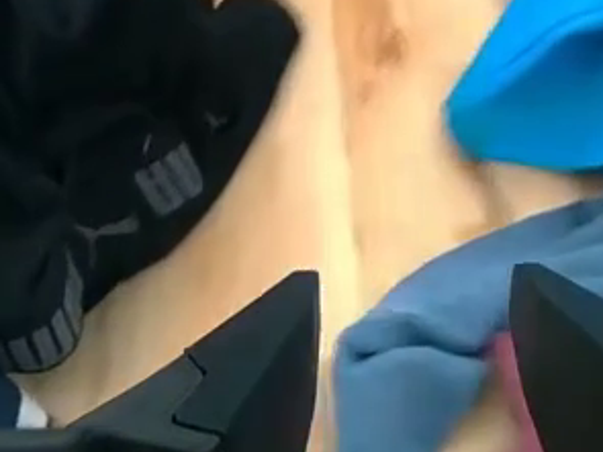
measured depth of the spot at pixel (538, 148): 28.2 cm
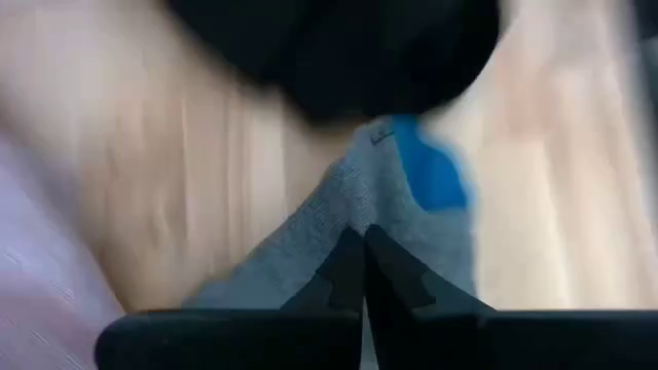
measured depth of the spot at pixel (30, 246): 11.2 cm
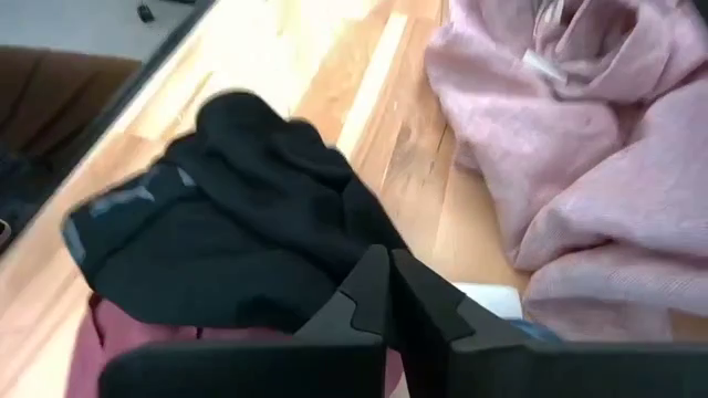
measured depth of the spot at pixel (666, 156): 16.4 cm
